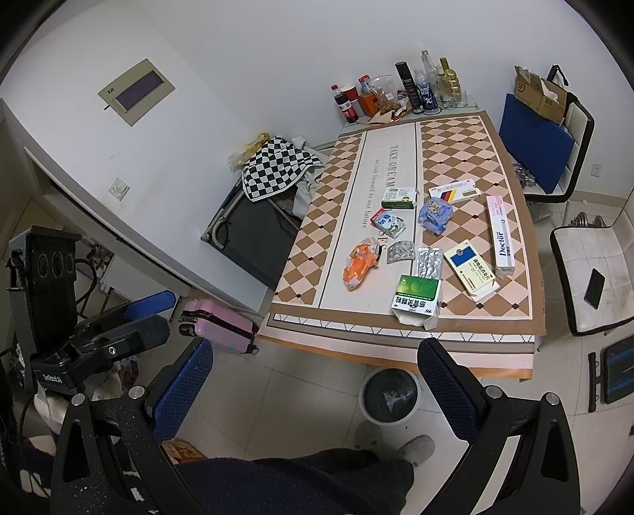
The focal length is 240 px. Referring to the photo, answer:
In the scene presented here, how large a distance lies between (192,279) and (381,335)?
123.8cm

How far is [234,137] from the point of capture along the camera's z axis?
4.294 feet

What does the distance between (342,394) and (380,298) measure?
2.670 feet

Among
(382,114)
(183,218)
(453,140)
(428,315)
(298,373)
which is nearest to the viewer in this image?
(428,315)

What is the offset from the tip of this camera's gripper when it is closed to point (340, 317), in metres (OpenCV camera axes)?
(0.058, 0.079, 0.447)

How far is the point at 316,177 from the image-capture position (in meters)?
1.291

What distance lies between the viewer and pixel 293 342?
60.6 centimetres

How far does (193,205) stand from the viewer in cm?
117.2

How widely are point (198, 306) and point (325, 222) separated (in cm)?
97.4

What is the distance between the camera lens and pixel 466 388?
6.6 cm

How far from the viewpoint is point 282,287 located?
72.3 cm

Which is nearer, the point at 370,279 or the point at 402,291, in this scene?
the point at 402,291

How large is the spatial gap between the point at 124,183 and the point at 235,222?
65.7 centimetres

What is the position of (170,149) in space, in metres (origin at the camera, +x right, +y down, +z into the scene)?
(-0.765, -0.625, 1.002)

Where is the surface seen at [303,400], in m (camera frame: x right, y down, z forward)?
(-0.067, 0.724, 1.203)

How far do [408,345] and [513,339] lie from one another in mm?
228

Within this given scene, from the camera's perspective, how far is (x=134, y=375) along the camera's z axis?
226.8cm

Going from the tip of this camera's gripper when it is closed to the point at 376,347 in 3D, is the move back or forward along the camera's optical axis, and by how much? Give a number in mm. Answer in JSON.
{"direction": "forward", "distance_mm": 364}

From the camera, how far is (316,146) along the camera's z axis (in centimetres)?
141.4

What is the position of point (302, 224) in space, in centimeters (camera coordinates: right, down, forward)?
(-4.5, -15.0, 82.2)

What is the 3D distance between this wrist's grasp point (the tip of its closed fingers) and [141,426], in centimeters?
9.9

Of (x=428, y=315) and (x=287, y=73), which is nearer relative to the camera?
(x=428, y=315)

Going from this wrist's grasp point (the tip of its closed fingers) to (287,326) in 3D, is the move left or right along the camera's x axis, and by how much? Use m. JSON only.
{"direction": "left", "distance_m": 0.078}

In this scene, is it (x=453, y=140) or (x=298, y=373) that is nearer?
(x=453, y=140)

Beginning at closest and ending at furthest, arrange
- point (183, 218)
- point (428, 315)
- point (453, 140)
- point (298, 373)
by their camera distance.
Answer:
point (428, 315), point (453, 140), point (183, 218), point (298, 373)

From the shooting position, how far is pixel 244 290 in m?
1.515

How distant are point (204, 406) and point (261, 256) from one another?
4.062ft
